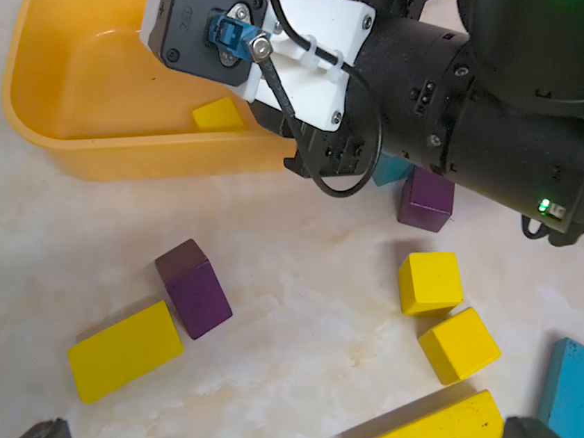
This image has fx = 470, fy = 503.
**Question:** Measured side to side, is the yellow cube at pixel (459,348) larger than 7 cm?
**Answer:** nope

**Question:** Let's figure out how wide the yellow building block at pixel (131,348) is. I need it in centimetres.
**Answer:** about 3.2 cm

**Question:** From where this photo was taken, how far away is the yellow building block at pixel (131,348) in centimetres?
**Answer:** about 27.3 cm

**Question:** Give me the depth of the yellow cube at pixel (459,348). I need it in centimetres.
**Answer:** about 26.9 cm

